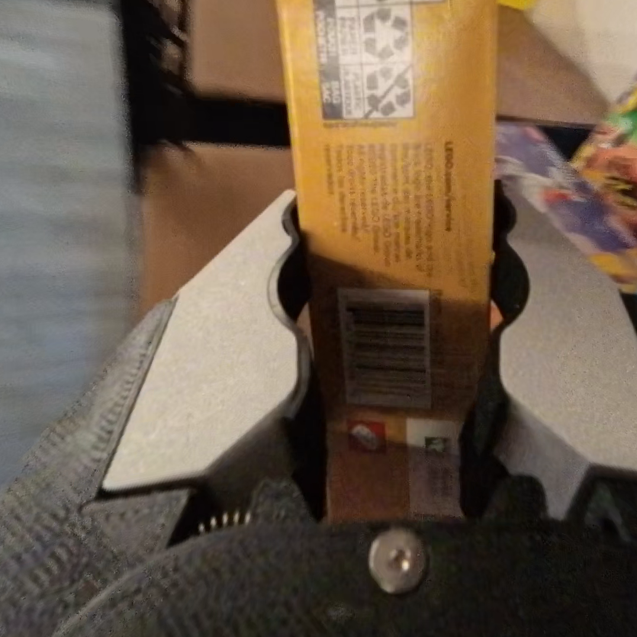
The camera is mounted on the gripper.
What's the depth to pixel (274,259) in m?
Its depth is about 0.104 metres.
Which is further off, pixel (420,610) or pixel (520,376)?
I think pixel (520,376).
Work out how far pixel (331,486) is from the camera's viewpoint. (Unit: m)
Maybe 0.141 metres.
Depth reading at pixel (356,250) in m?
0.110 metres, roughly.
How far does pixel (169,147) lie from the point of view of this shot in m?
Roughly 0.344 metres.
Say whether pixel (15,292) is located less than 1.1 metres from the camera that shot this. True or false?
false
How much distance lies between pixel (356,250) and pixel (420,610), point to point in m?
It comes to 0.073 metres.
